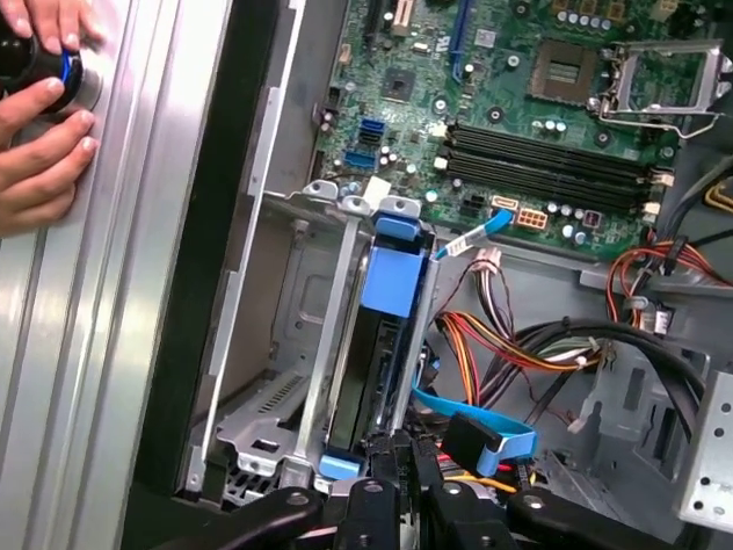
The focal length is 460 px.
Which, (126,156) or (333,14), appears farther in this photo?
(126,156)

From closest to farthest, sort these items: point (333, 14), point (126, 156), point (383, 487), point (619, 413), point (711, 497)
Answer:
point (383, 487) → point (711, 497) → point (619, 413) → point (333, 14) → point (126, 156)

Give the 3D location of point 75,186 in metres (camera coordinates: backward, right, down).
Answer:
(-0.374, -0.239, -0.073)

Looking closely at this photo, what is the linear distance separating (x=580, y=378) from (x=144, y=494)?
28.7 cm

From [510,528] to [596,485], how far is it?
24.4 cm

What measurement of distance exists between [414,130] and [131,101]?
23.1cm

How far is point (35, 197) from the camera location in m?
0.349

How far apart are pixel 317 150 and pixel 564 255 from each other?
19.4 centimetres

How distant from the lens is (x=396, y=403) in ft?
0.671

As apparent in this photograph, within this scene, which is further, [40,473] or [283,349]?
[40,473]

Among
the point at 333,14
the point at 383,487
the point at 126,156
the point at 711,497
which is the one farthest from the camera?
the point at 126,156

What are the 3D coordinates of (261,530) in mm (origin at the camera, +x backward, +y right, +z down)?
(-95, -22, 54)

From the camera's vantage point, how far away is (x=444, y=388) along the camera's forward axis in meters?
0.345

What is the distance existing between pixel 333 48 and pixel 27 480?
0.433 m

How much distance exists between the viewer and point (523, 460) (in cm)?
17.2

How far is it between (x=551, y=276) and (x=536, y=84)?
0.446 ft

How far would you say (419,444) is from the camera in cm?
14.8

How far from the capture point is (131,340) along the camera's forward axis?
37.3 cm

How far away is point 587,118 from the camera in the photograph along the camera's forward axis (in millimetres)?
319

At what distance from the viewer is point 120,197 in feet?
1.219

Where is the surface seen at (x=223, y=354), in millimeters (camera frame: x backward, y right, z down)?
(-191, -60, 33)

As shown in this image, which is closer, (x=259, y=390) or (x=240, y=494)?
(x=240, y=494)

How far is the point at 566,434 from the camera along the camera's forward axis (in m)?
0.336
